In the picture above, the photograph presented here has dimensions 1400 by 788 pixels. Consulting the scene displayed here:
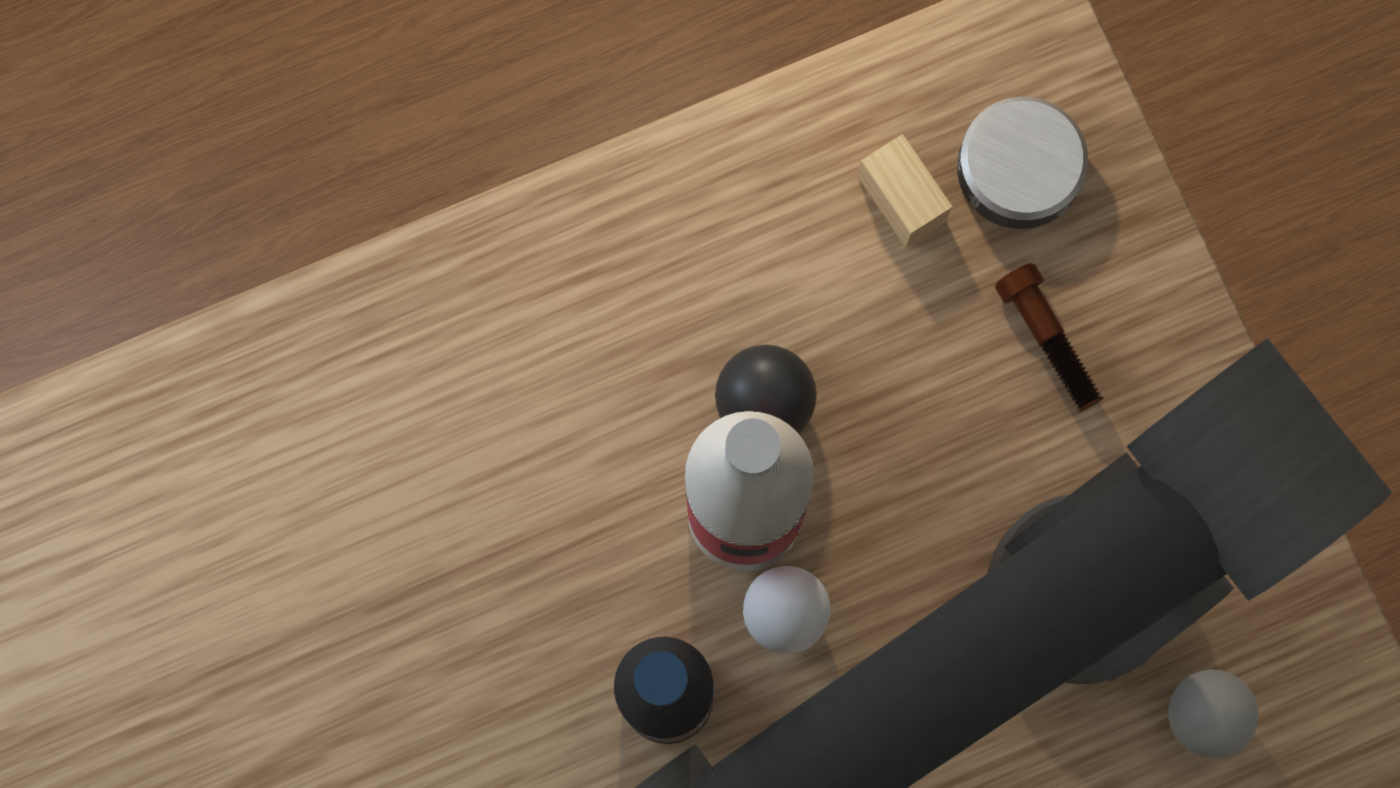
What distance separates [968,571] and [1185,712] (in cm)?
16.8

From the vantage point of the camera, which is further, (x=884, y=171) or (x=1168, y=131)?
(x=1168, y=131)

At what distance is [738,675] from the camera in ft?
5.235

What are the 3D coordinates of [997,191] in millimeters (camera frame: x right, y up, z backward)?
(198, 134, -1615)

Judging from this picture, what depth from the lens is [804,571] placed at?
156.8 centimetres

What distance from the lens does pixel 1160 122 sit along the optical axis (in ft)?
7.792

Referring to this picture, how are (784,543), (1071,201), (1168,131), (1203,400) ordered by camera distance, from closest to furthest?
(1203,400), (784,543), (1071,201), (1168,131)

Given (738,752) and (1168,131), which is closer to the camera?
(738,752)

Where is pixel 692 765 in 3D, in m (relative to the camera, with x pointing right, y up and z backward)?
(-0.004, -0.214, -1.402)

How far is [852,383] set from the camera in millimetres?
1629

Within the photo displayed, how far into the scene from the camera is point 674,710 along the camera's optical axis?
1419 millimetres

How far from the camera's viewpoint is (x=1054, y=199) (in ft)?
5.294

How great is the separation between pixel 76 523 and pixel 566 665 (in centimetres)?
34.0

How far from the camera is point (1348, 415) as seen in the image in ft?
7.627

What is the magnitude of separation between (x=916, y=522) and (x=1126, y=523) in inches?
14.11

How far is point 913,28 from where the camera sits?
167.1 centimetres

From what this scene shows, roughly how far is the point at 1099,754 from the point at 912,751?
0.989 ft

